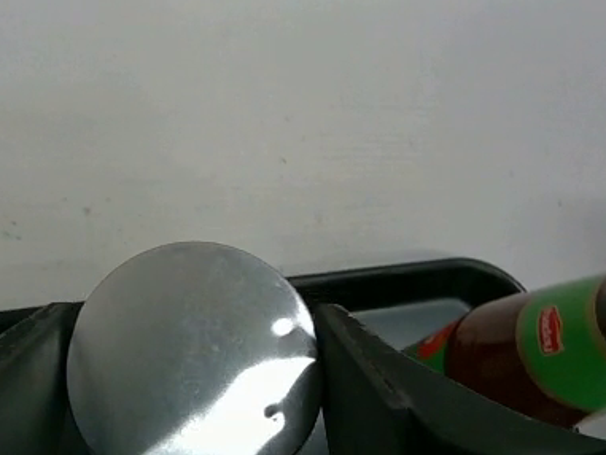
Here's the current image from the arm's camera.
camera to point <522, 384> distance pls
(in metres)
Depth: 0.211 metres.
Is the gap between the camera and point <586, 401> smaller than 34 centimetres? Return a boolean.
true
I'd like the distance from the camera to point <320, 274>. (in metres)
0.318 metres or so.
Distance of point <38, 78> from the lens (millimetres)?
Roughly 353 millimetres from the viewpoint.
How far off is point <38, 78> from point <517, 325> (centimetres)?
It comes to 29.2 centimetres.
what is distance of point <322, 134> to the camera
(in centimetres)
Somewhere near 37.7 centimetres.
